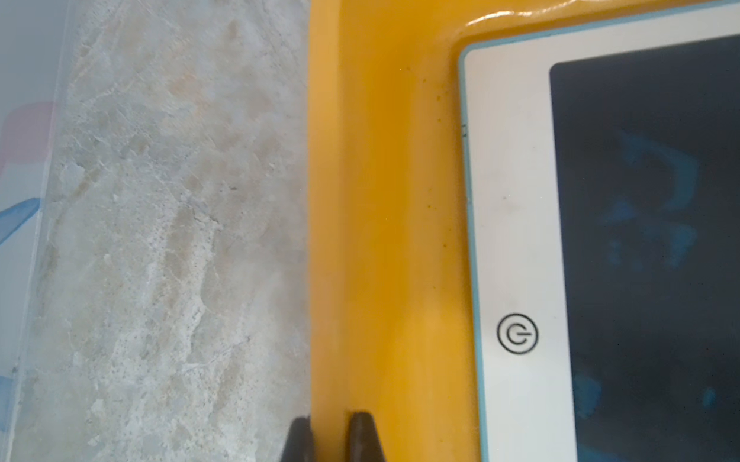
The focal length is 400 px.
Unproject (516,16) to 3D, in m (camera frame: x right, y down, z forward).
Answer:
(0.052, -0.073, 0.144)

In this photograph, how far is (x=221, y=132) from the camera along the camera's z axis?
0.173 metres

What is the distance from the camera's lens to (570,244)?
141mm

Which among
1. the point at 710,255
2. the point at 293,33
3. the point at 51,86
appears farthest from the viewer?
the point at 51,86

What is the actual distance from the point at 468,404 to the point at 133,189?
17.2cm

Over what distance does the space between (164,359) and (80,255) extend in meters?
0.068

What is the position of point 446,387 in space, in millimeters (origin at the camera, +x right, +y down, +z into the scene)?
(27, 53, 152)

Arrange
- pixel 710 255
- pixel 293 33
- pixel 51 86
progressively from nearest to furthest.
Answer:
1. pixel 710 255
2. pixel 293 33
3. pixel 51 86

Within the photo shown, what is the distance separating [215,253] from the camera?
17.4cm

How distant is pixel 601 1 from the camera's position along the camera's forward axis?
0.452ft

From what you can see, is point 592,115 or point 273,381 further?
point 273,381

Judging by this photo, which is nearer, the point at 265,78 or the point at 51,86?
the point at 265,78

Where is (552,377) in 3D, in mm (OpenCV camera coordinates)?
(61, 46, 145)

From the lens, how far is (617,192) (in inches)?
5.38

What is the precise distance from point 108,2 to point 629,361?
26.7 centimetres

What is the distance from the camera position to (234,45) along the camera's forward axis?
17.2cm

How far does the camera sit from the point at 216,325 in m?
0.174

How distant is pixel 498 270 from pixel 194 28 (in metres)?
0.166

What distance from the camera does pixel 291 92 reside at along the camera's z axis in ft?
0.547

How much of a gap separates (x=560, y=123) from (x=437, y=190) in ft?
0.150

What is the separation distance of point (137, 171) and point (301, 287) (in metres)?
0.099

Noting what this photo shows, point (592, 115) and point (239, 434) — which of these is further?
point (239, 434)

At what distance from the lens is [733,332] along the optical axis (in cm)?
13.2
